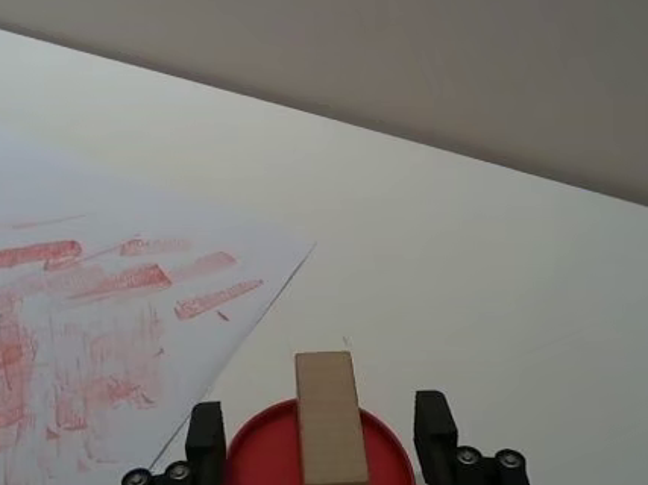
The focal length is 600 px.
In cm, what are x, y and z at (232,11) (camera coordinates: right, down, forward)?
(-5.9, -15.0, 38.9)

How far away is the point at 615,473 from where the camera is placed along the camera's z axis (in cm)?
20.9

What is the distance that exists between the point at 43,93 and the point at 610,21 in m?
0.34

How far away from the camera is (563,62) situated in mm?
340

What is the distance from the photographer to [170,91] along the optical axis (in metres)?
0.39

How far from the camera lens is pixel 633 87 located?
0.34 m

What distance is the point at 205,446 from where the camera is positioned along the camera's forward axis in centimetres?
15.2

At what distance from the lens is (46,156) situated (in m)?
0.33

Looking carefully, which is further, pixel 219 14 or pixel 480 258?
pixel 219 14

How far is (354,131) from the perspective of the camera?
36.6cm

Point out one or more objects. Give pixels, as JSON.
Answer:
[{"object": "stamp", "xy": [330, 435]}]

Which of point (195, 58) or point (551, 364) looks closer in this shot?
point (551, 364)

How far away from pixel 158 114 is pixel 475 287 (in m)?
0.22

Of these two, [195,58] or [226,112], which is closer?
[226,112]

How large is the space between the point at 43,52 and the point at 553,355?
39.1cm

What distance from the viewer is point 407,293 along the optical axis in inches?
10.53

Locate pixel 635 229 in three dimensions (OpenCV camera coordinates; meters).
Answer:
(0.160, -0.006, 0.310)

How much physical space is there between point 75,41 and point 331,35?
0.20 meters
